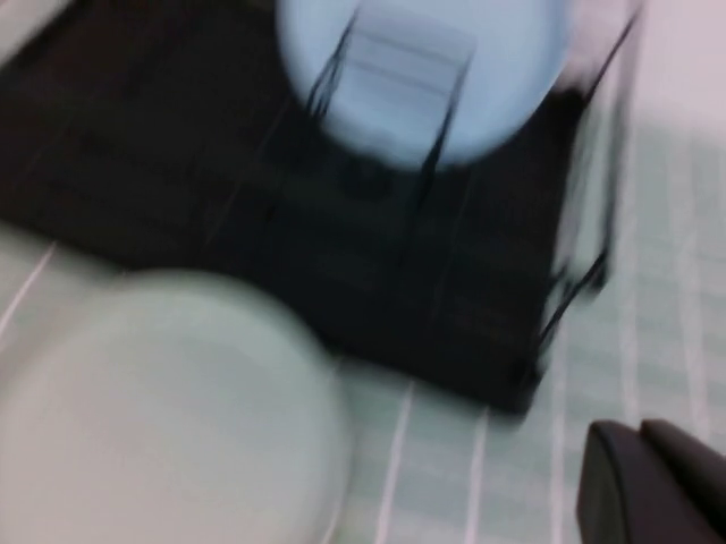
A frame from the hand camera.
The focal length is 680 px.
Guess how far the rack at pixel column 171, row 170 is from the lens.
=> 18.9 in.
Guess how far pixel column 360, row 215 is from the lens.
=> 19.1 in.
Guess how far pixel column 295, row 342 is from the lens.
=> 15.8 in.
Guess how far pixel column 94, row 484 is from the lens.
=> 13.6 in.
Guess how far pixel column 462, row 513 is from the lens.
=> 15.0 in.
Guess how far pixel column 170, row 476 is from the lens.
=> 14.0 in.
